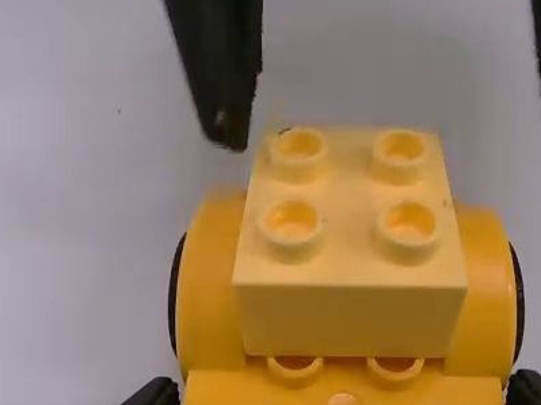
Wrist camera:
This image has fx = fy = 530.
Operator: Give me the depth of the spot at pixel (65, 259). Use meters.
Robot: 0.130
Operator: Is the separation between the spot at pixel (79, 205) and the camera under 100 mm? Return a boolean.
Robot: false
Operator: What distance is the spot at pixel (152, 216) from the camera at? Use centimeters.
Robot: 13.6
